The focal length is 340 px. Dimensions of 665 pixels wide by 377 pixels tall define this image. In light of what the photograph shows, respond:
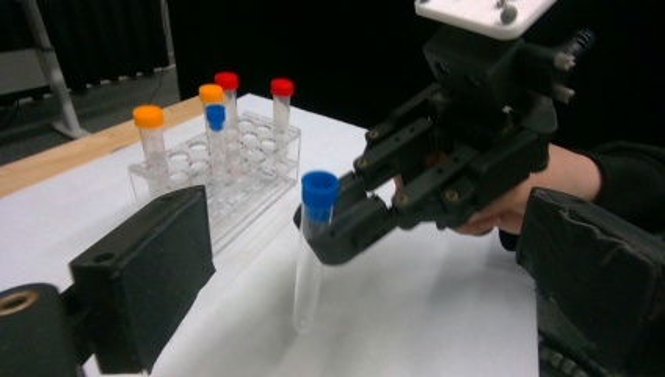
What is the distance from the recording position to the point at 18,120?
1668 millimetres

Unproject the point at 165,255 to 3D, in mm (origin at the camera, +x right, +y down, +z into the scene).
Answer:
(-35, 14, 70)

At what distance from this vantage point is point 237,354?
238 millimetres

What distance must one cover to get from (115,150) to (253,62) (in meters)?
0.869

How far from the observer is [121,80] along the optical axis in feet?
7.265

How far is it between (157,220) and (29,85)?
1.883 m

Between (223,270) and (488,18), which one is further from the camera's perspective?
(223,270)

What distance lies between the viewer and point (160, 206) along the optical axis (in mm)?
77

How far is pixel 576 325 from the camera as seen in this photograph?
0.227 feet

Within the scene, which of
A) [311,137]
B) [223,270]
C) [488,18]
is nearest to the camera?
[488,18]

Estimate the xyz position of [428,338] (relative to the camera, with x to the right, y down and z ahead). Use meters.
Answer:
(0.075, 0.117, 0.265)

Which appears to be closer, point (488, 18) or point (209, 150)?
point (488, 18)

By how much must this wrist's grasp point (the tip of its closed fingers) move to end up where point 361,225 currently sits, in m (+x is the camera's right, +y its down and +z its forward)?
(0.004, 0.010, 0.046)

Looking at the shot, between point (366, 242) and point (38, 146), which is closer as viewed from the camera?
point (366, 242)

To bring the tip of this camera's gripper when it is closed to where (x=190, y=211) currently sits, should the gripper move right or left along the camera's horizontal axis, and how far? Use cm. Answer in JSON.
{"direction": "left", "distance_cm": 4.3}

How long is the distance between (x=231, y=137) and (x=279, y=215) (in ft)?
0.314

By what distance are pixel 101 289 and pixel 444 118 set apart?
0.564ft

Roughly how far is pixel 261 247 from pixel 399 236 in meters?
0.143

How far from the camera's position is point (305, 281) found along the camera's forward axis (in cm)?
19.1

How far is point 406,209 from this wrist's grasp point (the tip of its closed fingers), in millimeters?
51

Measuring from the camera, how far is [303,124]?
0.554 m

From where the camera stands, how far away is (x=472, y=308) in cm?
29.3

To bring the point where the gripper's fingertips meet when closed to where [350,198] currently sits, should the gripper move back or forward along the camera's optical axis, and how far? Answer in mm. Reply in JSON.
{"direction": "forward", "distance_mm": 72}

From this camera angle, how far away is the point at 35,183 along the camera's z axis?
0.393 m

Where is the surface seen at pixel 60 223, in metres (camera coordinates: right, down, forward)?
(-0.256, 0.033, 0.318)

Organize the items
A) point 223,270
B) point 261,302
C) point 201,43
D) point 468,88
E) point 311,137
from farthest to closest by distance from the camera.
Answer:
point 201,43, point 311,137, point 223,270, point 261,302, point 468,88
